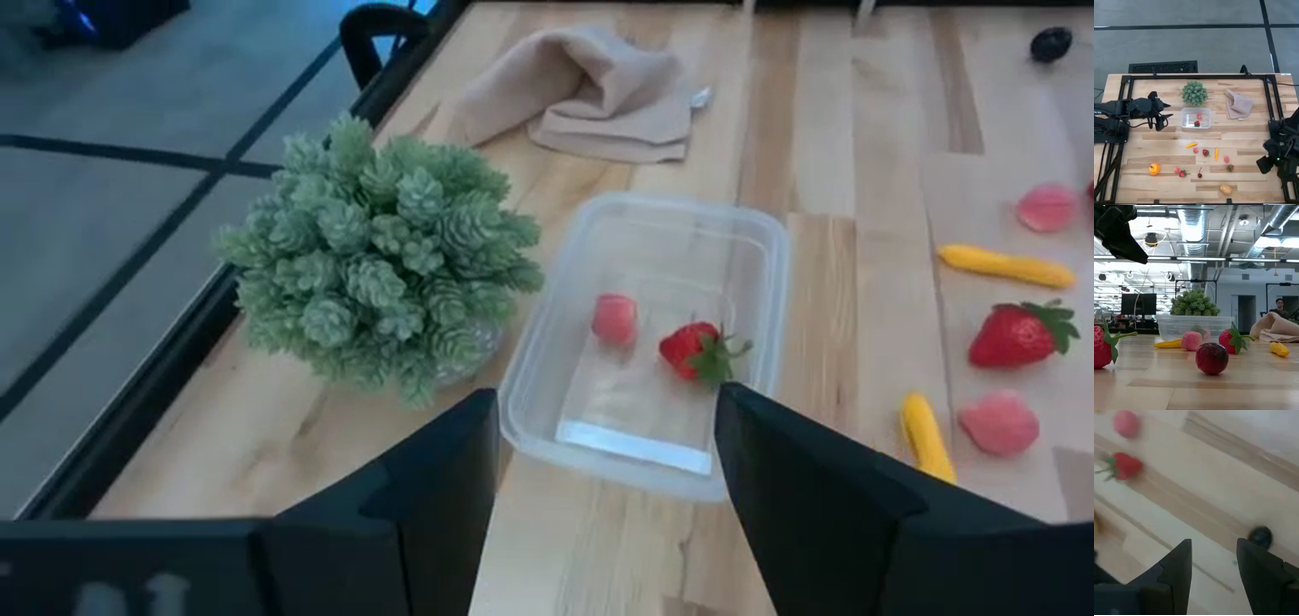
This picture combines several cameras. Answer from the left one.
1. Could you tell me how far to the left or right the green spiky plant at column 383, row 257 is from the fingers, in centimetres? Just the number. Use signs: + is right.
-8.6
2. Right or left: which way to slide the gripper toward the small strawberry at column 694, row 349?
right
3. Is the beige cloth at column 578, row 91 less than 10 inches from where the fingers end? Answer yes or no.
No.
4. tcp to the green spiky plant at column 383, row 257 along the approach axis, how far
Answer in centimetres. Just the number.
14.4
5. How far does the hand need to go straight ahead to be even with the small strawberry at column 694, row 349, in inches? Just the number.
7.0
